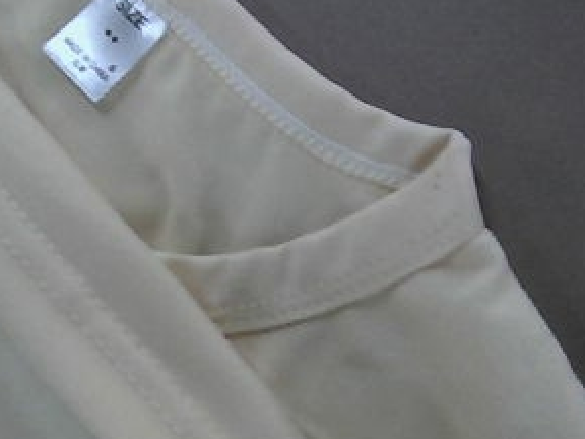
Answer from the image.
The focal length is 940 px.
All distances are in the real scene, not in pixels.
Please estimate how far the point at (569, 230) lies from the point at (551, 17). 1.9 in.
Could you estimate how far the point at (216, 425) is from the camera? 8.0 in.
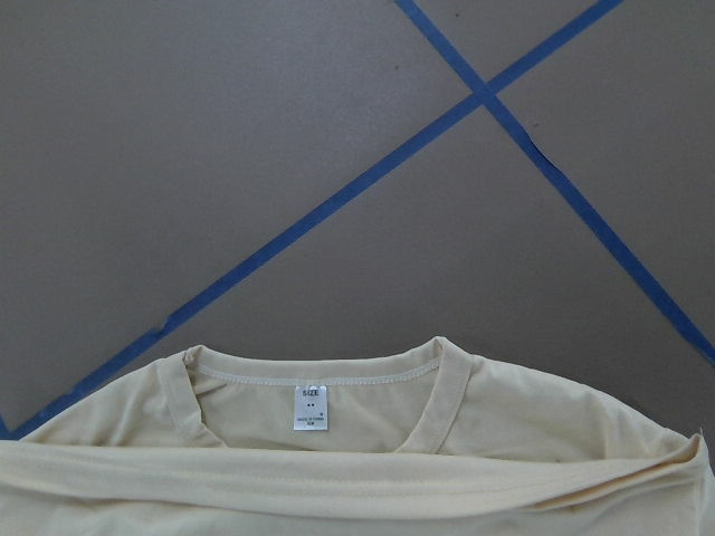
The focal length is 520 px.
Please estimate how far the point at (441, 237) lies from the point at (596, 402). 5.2 in.
Could you estimate how far the point at (596, 402) is from the camera? 11.7 in.
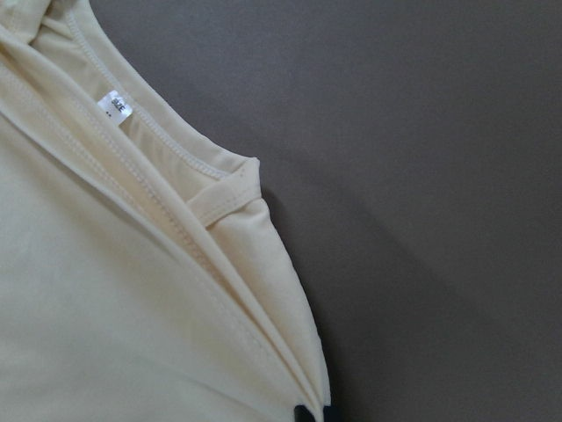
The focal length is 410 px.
Please estimate how far the point at (190, 390) lies from the point at (204, 36). 7.4 in.
Could you estimate how far the point at (365, 136) is from the camera? 8.2 in.
